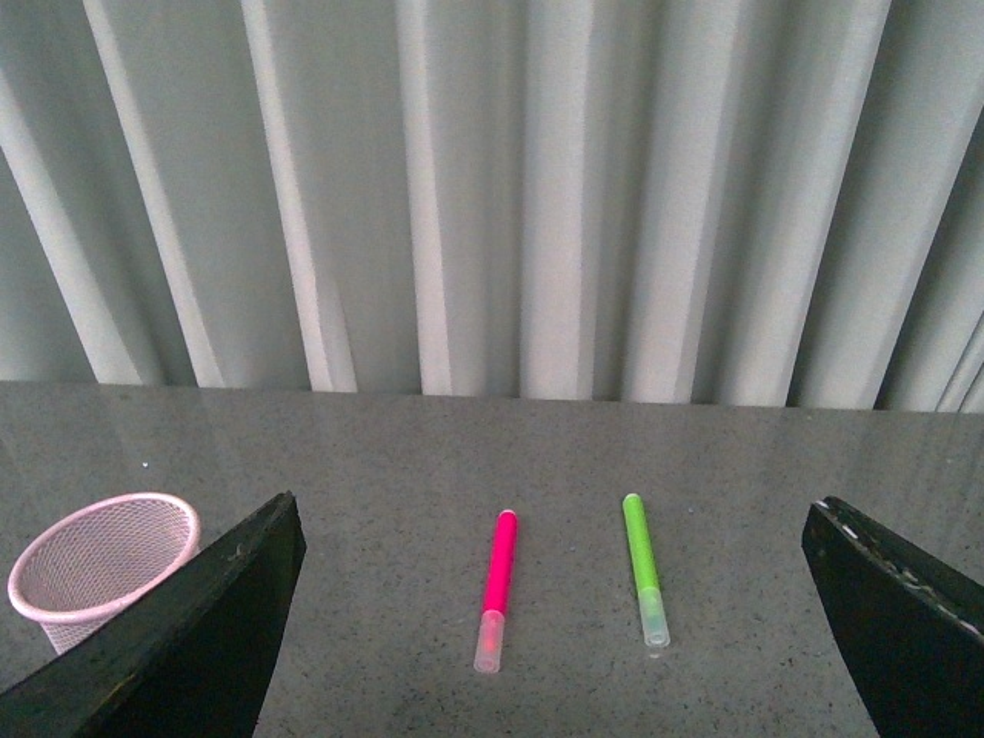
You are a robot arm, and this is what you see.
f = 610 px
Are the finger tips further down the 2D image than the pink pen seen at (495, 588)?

No.

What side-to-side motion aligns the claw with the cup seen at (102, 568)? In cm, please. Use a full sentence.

The side offset from the fingertips to the cup seen at (102, 568) works out to 23.8 cm left.

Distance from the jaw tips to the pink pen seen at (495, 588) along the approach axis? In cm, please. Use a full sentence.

For the fingertips to be even with the pink pen seen at (495, 588), the arm must advance 21.0 cm.

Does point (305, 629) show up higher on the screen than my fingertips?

No.

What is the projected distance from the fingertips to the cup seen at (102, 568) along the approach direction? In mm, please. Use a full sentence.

Counting only the direction the gripper points, the cup seen at (102, 568) is ahead of the jaw tips by 175 mm.

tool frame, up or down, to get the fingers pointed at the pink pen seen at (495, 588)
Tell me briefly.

It's down.

